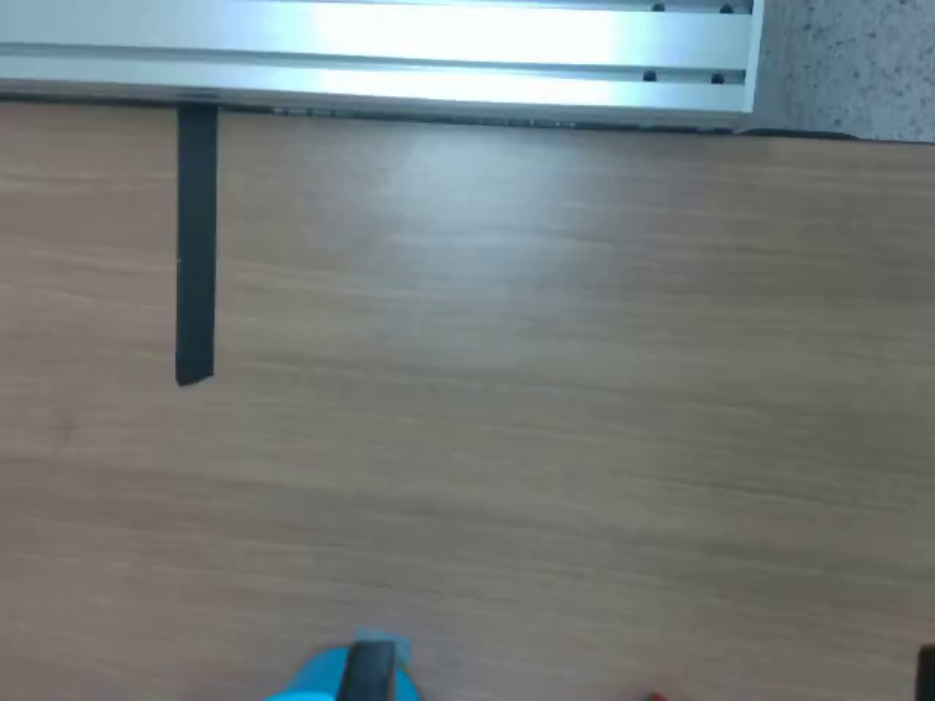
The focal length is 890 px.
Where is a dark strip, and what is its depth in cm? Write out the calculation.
Location: (196, 269)
Edge pixels: (176, 245), (214, 246)
Apparent span = √((214 − 176)² + (246 − 245)²) = 38 px
Real span ≈ 2.3 cm
Depth = focal length × real span ÷ apparent span = 890 × 2.3 ÷ 38 = 53.9 cm
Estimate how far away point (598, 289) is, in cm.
47.7
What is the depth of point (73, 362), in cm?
53.6
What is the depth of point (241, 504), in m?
0.528
